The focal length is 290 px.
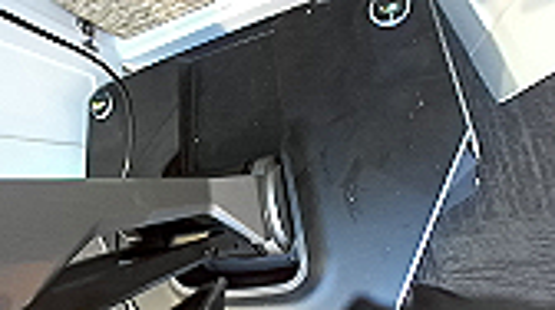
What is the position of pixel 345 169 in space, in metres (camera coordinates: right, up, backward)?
(0.104, -0.017, -0.396)

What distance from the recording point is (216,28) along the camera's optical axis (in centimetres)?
77.1

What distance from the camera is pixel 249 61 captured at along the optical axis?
53.3 cm

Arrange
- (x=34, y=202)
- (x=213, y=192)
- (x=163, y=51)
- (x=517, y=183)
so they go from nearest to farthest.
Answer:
1. (x=34, y=202)
2. (x=213, y=192)
3. (x=517, y=183)
4. (x=163, y=51)

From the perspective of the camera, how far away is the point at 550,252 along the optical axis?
54.2 centimetres

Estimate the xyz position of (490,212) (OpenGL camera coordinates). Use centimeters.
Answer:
(44.7, -11.2, -57.9)

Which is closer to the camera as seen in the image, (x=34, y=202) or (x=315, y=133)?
(x=34, y=202)

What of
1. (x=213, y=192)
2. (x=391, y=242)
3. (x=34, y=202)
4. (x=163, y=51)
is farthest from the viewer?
(x=163, y=51)

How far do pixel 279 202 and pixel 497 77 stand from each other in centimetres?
45.7

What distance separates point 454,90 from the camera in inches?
14.49

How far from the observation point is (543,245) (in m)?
0.545

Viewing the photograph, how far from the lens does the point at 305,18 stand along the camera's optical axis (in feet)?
1.516

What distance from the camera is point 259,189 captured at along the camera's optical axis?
13.10 inches

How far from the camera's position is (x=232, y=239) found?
0.970 ft

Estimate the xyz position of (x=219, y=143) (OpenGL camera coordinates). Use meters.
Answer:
(-0.087, 0.025, -0.503)

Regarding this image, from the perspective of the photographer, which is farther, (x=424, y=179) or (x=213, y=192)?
(x=424, y=179)

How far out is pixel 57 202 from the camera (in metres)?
0.138

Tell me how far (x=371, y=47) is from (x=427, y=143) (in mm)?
158

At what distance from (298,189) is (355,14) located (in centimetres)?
27.6

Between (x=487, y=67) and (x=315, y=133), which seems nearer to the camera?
(x=315, y=133)

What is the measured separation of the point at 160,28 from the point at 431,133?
732 millimetres

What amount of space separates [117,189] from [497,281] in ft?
2.317

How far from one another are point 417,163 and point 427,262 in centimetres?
35.4
